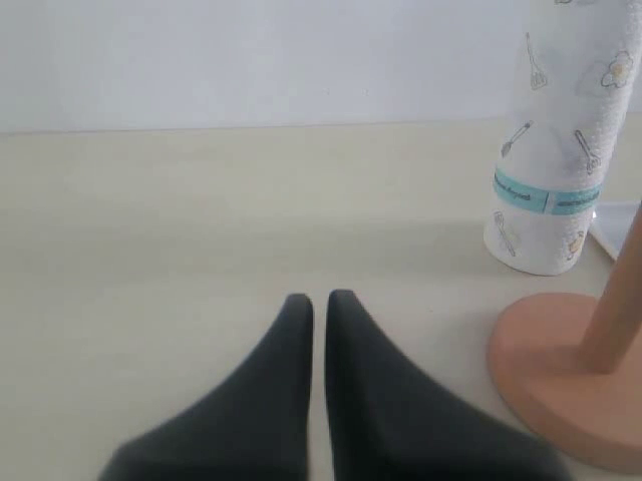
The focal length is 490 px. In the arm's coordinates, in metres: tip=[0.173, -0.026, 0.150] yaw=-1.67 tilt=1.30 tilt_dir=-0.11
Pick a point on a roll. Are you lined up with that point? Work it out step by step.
Roll: at (567, 140)
Spot straight below the gripper: below the picture
Offset right in the picture ≈ 0.177 m
Offset up in the picture ≈ 0.240 m
Picture right, in the arm's axes = (cos(yaw), sin(yaw)) = (cos(-1.67), sin(-1.67)) = (-0.099, -0.995)
Picture up, in the arm's axes = (-sin(yaw), cos(yaw)) = (0.995, -0.099)
Move = offset right × picture right + offset up × picture up = 0.177 × (-0.099, -0.995) + 0.240 × (0.995, -0.099) = (0.221, -0.200) m
Target = tip + move = (0.173, -0.026) + (0.221, -0.200) = (0.394, -0.226) m
Length of the move = √(0.221² + (-0.200)²) = 0.298 m
Lined up (within 0.02 m)? 0.298 ≥ 0.02, so no
